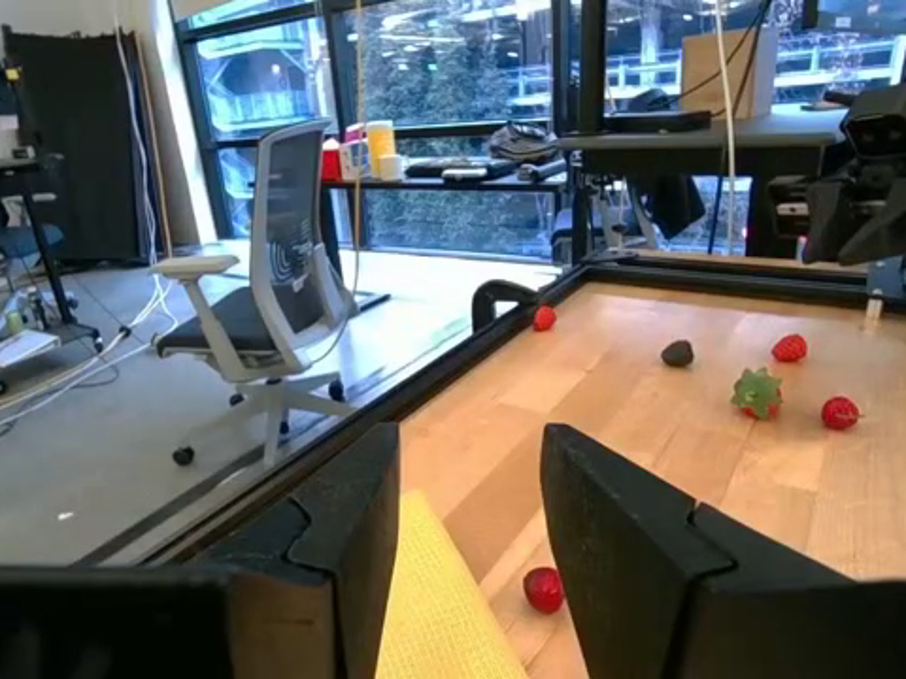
- the tan board located at (886, 496) lateral side vs the fingertips: right
- planar end effector move to the red fruit located at (540, 583): 5.2 centimetres right; 16.8 centimetres down
- the strawberry located at (759, 387) from gripper fingertips: 43.0 centimetres
